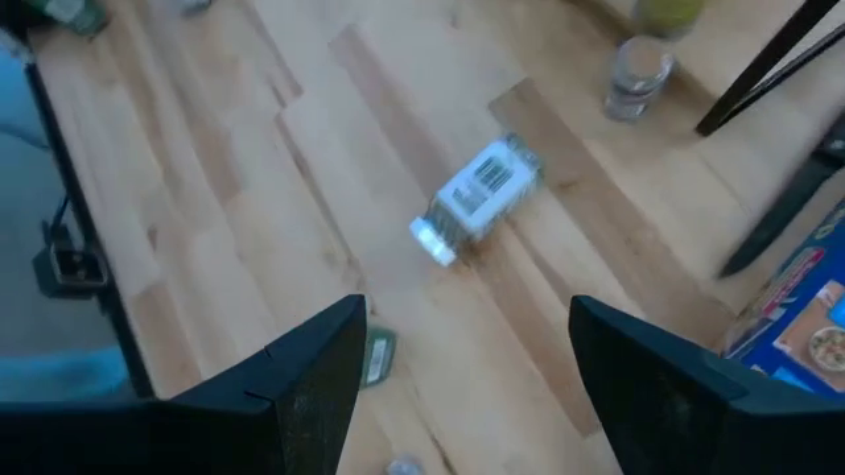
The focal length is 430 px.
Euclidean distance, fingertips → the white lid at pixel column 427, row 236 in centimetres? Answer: 21.2
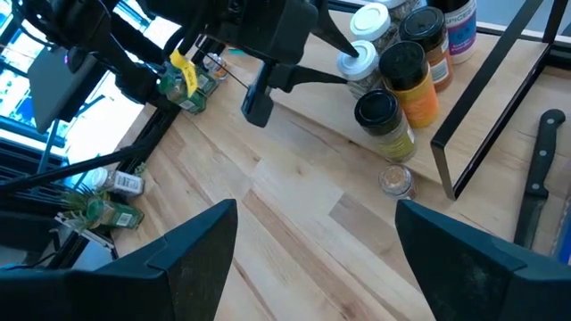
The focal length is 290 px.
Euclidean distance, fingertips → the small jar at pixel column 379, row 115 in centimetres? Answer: 20.0
